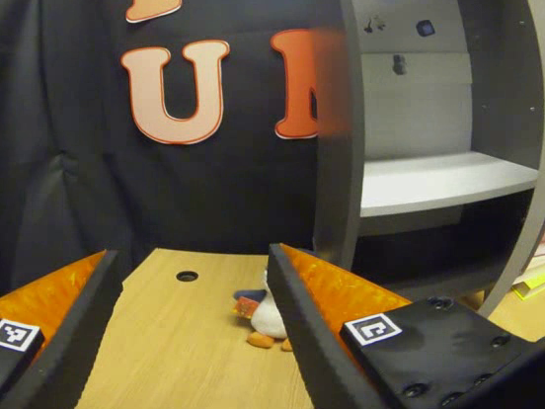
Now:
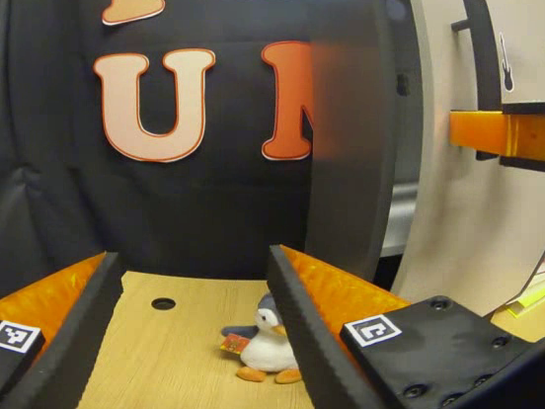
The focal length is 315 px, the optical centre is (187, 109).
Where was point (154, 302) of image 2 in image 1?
[178, 275]
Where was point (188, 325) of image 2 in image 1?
[207, 295]
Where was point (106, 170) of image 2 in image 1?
[135, 154]
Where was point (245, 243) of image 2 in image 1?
[261, 217]
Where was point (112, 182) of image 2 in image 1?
[141, 165]
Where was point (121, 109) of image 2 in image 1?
[148, 98]
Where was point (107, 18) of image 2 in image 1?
[130, 16]
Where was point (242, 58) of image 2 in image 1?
[254, 47]
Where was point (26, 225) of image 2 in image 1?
[63, 207]
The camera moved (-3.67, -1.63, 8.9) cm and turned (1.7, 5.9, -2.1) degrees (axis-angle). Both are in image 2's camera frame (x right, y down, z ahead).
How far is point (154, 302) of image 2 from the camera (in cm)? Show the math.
Same point in image 1: (178, 275)
Lens distortion: too large to triangulate
Depth by eye: about 65.7 cm
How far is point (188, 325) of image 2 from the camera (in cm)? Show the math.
Same point in image 1: (207, 295)
Lens distortion: too large to triangulate
Depth by eye: about 55.6 cm
